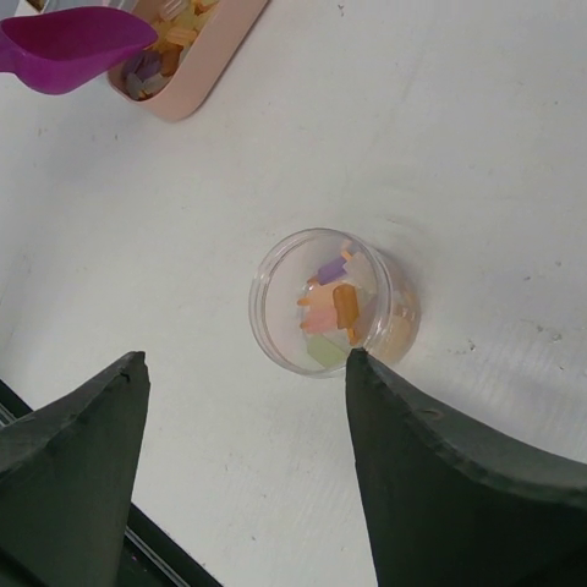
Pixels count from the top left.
How far does the arm still need to advance before the fingertips are even with the magenta scoop, in cm?
Answer:
approximately 28.2 cm
Align with the magenta scoop: left or right?
Answer:
left
Report the distance the orange container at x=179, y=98 lies ahead of the fingertips along the gripper's heading. Use cm.
Answer:
approximately 31.7 cm
Is the orange container found on the right side of the jaws from the camera's view? Yes or no?
Answer:
no
